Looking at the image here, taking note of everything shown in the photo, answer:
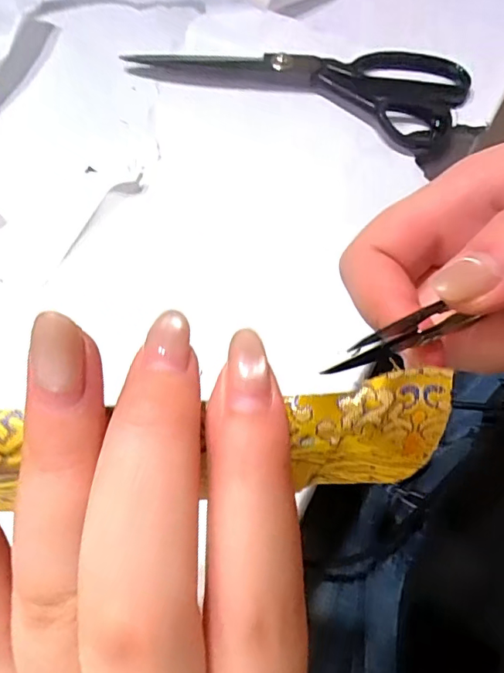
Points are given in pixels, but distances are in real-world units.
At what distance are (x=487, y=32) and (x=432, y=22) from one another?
7.5 cm

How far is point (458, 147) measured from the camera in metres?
0.352

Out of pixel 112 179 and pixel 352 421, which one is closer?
pixel 352 421

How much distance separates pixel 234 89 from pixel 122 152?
9.6cm

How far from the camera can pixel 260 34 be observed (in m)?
0.365

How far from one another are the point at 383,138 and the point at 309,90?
0.064 m

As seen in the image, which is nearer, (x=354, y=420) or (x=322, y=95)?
(x=354, y=420)

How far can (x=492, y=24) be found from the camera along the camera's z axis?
23.63 inches

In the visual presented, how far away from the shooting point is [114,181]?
337mm

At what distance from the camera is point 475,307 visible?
0.414 feet

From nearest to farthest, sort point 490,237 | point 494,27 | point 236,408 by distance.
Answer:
point 236,408
point 490,237
point 494,27

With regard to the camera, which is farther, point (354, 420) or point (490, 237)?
point (490, 237)

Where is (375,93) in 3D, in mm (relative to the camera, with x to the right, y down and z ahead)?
(87, -171, 350)

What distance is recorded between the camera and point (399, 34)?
63.1 centimetres

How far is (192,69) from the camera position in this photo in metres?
0.356

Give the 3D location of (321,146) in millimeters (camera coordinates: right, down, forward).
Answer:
(52, -141, 370)

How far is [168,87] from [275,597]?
35.8 cm

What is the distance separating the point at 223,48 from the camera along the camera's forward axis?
1.214ft

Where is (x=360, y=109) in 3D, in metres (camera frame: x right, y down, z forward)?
(0.076, -0.159, 0.349)

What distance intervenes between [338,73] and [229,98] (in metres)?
0.081

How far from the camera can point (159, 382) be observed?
0.098 meters

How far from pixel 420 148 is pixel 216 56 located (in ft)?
0.537

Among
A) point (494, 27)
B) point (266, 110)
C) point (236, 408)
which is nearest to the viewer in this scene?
point (236, 408)
